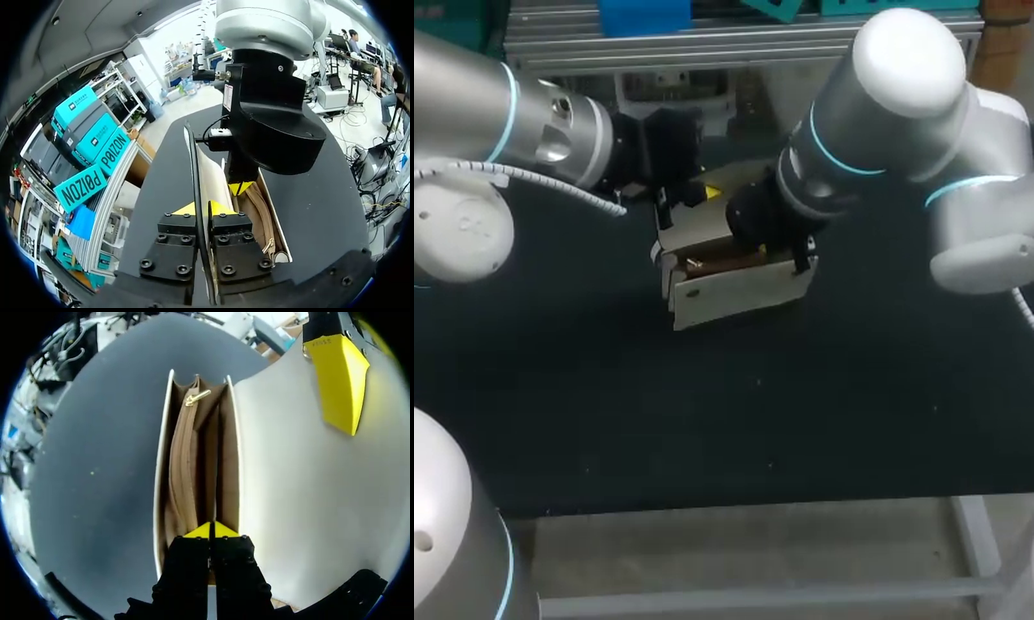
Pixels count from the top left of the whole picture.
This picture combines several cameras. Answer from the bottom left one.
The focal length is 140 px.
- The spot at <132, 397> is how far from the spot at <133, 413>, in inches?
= 1.4
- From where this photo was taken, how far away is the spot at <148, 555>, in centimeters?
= 16.6
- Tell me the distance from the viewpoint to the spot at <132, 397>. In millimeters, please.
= 177
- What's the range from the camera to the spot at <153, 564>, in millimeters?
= 167
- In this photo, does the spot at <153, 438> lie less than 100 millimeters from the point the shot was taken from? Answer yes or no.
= No.
